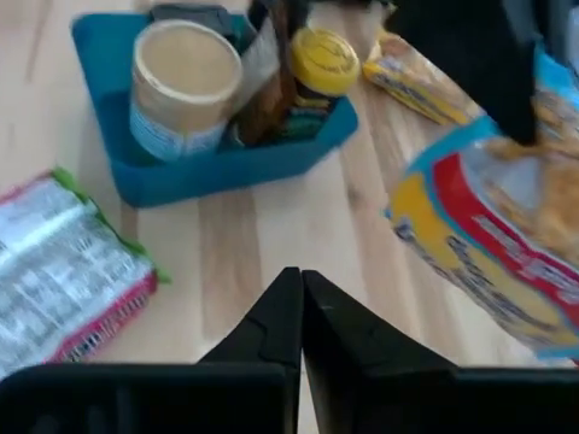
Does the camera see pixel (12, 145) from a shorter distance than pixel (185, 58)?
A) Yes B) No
B
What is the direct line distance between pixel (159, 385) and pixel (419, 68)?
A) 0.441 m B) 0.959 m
A
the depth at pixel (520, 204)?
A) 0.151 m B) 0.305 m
A
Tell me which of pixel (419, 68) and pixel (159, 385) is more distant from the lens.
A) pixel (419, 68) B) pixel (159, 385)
A
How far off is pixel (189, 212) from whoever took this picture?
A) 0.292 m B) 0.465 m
A
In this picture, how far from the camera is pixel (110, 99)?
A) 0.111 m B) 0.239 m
B
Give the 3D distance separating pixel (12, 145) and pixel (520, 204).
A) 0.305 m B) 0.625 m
A
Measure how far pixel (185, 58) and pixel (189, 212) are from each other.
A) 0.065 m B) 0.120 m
B
